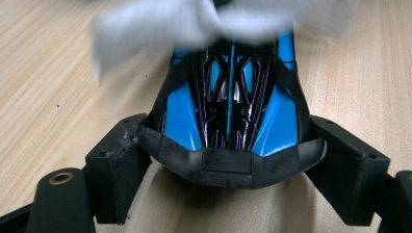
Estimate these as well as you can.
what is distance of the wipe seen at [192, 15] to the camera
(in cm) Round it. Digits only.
8
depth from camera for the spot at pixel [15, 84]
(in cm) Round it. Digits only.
14
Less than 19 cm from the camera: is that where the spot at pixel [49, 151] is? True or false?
true
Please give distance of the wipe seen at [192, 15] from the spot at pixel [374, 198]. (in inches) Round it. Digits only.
3
